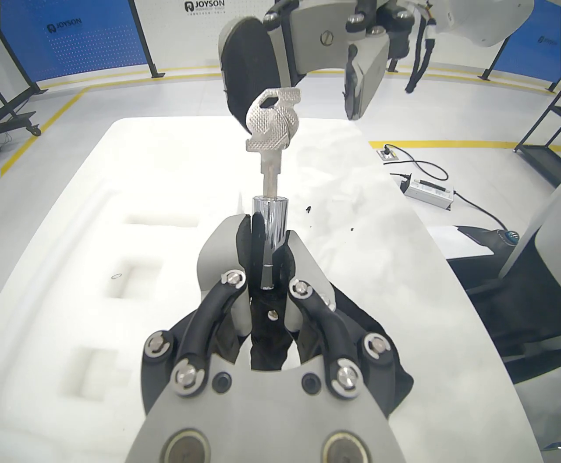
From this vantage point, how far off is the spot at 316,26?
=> roughly 12.1 centimeters
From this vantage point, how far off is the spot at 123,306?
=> roughly 20.1 centimeters
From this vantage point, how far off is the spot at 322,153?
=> roughly 44.4 centimeters
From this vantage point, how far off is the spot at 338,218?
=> roughly 33.5 centimeters
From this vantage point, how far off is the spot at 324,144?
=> roughly 46.7 centimeters
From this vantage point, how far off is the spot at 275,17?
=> roughly 11.9 centimeters
